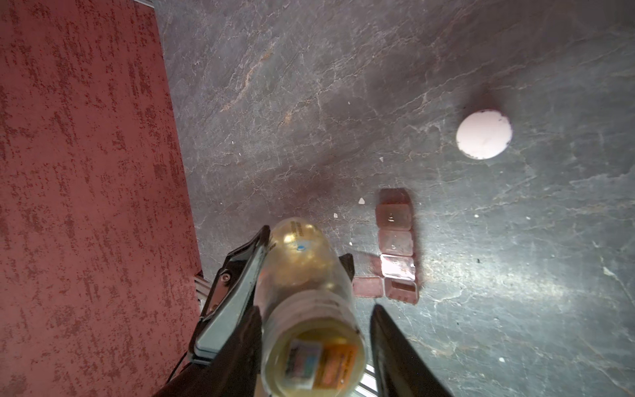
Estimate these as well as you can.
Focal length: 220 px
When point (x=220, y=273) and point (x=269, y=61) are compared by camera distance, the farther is point (x=269, y=61).
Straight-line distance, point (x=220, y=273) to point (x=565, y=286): 299 mm.
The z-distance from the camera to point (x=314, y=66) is 309 mm.
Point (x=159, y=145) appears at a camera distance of 608 mm.
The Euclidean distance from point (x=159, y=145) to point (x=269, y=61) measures 440 mm.
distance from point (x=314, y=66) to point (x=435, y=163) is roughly 199 mm
